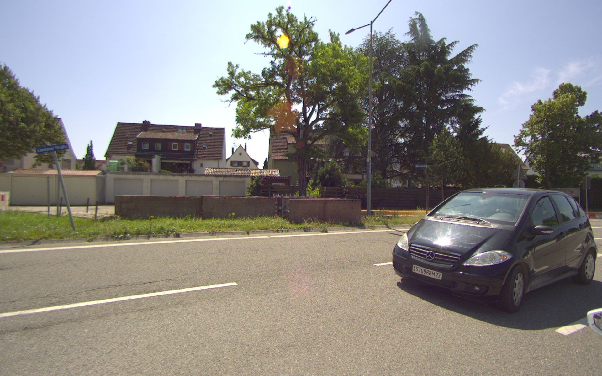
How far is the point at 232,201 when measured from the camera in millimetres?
12453

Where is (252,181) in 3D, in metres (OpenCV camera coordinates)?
(-3.87, -0.61, 23.77)

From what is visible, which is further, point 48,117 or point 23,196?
point 23,196

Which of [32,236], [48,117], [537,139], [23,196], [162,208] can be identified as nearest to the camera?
[32,236]

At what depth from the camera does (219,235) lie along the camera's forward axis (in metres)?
8.56

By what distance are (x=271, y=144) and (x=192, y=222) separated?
41.3 m

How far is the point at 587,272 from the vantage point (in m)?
5.48

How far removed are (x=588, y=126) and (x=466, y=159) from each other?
389 inches

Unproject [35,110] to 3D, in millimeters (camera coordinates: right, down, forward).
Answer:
(-15200, -4371, 17529)

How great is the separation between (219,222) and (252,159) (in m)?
66.3

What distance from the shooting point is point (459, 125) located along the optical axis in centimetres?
3765

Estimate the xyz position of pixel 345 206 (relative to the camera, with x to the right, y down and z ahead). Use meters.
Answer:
(1.68, 0.61, 12.20)

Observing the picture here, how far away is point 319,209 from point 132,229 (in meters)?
6.39

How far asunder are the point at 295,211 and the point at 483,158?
24.7m

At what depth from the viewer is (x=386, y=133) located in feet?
118

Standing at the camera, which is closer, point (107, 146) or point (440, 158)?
point (440, 158)

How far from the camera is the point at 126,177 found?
2722cm

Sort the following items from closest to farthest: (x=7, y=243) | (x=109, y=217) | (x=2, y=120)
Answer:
(x=7, y=243) < (x=109, y=217) < (x=2, y=120)

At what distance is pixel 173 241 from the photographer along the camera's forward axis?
24.8ft

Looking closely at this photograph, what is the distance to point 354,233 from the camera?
31.8 feet

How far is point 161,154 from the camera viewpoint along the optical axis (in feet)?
146

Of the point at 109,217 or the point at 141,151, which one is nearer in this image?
the point at 109,217

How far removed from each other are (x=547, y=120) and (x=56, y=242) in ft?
104
